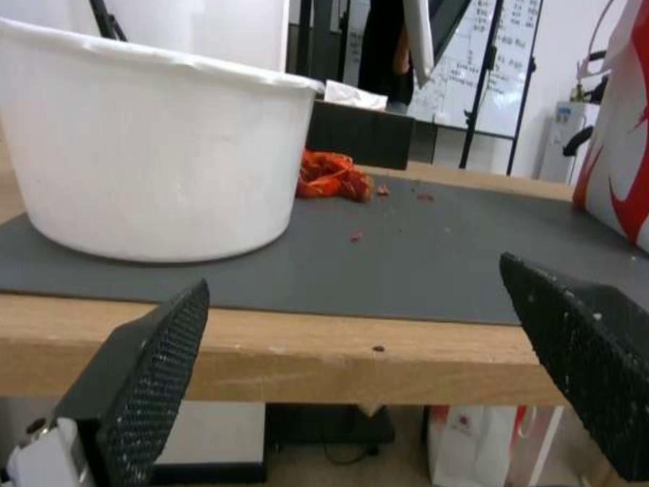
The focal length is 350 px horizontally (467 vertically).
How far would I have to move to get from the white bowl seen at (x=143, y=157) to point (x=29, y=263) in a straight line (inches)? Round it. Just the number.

3

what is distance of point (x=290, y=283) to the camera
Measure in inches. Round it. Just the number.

9

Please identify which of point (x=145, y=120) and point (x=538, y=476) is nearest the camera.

point (x=145, y=120)

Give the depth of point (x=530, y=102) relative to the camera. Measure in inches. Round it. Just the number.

109

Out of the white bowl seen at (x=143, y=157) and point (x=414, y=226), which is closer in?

white bowl seen at (x=143, y=157)

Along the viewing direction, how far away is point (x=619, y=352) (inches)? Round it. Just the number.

3

